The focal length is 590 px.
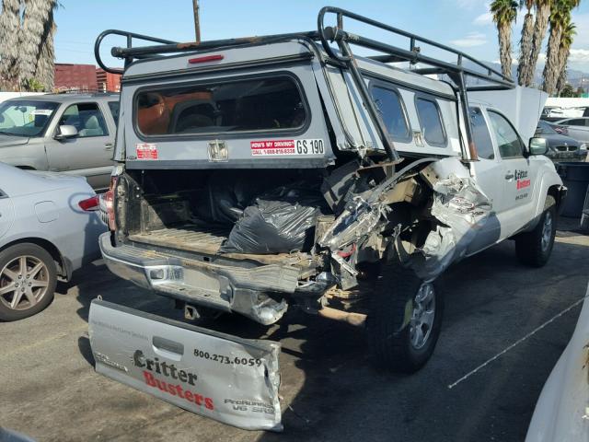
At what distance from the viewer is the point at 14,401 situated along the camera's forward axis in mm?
3979

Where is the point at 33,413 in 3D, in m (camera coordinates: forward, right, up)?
(3.79, -1.67, -1.24)

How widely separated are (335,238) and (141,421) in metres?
1.66

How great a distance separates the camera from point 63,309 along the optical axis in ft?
19.2

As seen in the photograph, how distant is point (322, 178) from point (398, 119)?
72cm

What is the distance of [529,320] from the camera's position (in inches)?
208

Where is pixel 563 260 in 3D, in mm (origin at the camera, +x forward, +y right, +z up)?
(7477, 3405, -495)

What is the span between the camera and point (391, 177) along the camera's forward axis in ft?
12.6

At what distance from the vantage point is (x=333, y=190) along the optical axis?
3873 mm

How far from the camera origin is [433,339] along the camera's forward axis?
14.5 ft

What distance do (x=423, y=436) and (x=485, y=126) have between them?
135 inches

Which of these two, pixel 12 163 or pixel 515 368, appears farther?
pixel 12 163

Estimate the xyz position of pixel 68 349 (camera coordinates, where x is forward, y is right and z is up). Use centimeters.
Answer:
(486, -186, -105)

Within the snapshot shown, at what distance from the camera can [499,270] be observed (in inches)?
275

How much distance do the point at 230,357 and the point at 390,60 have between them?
130 inches

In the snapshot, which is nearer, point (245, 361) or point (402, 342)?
point (245, 361)

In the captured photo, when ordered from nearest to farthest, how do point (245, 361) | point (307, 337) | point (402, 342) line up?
point (245, 361) → point (402, 342) → point (307, 337)

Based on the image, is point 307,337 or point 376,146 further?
point 307,337

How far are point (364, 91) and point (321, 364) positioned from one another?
6.73 feet

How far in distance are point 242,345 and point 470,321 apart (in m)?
2.70

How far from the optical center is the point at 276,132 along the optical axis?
393 centimetres

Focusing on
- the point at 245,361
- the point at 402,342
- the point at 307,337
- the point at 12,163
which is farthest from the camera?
the point at 12,163

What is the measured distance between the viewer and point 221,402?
3492 mm
